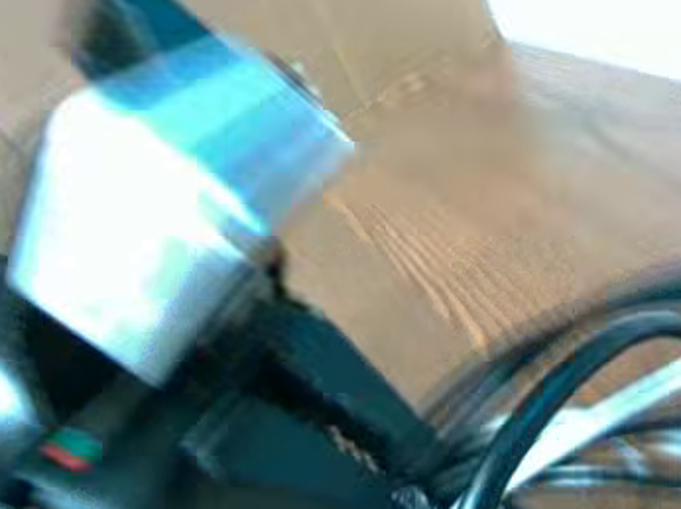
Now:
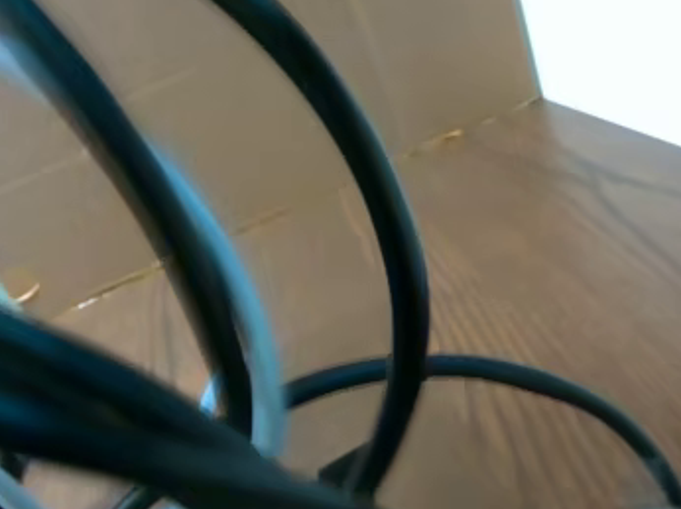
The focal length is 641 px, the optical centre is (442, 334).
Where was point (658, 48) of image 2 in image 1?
out of view
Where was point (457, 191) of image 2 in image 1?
[437, 147]
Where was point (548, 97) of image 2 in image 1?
[507, 36]
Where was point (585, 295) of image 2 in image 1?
[624, 251]
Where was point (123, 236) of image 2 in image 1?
hidden
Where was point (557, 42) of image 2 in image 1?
out of view
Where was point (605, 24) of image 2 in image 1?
out of view
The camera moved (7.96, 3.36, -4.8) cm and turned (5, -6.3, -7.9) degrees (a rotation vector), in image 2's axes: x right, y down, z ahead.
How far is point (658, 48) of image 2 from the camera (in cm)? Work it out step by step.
Match in image 1: out of view, so can't triangulate
Depth by eye ≈ 64.5 cm
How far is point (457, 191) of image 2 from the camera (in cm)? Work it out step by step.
Match in image 1: (437, 147)
Lens distortion: small
Without the rotation = (437, 147) rotated by (-5, 6.3, 7.9) degrees = (529, 211)
Shift in x = 529 - 457 = 72 px
Pixels from centre = 529 - 442 = 87 px
Depth = (focal length · move right - pixels from centre · move ahead) / shift = (641 · 7.96 - 87 · (-4.8)) / 72 = (5102.36 - (-417.6)) / 72 = 5519.96 / 72 = 76.7 cm
